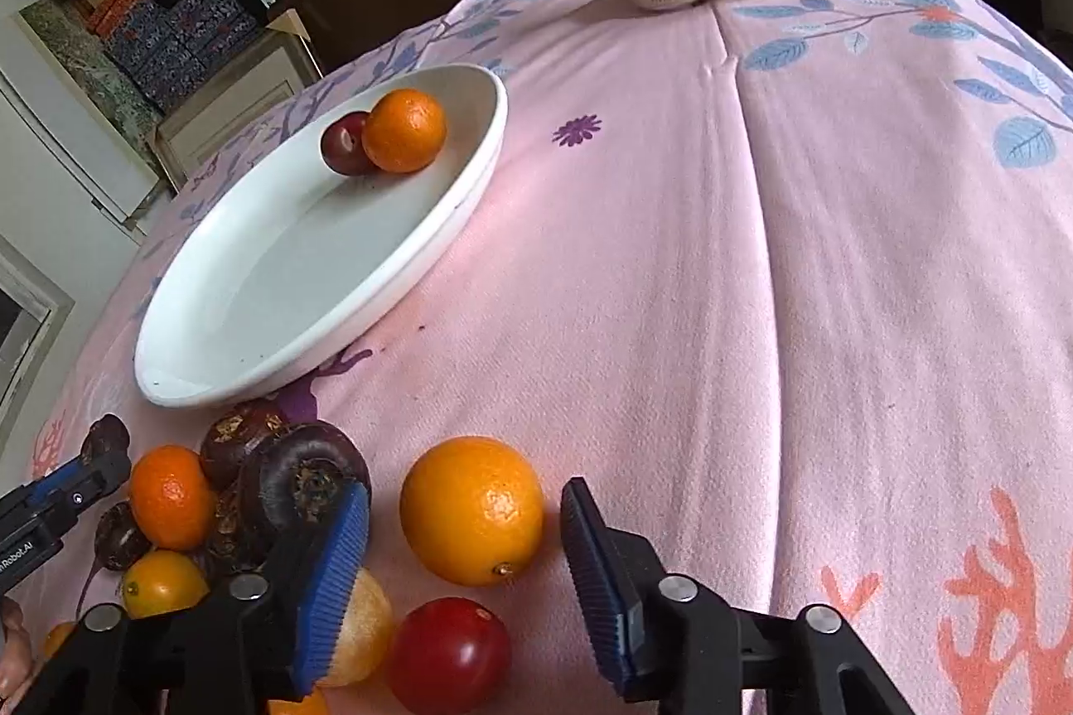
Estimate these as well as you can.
What's farther from the viewpoint: the red tomato seen at (x=451, y=654) or the dark chestnut seen at (x=229, y=442)? Use a full sentence.
Answer:
Between the red tomato seen at (x=451, y=654) and the dark chestnut seen at (x=229, y=442), the more distant from the lens is the dark chestnut.
Checking: how far is the yellow fruit seen at (x=469, y=505) from my camera right now? Use a full sentence.
Answer:
The camera depth at the yellow fruit seen at (x=469, y=505) is 110 mm.
Any idea how wide the yellow fruit seen at (x=469, y=505) is? Use a full sentence.
Answer:
For the yellow fruit seen at (x=469, y=505), the width is 34 mm.
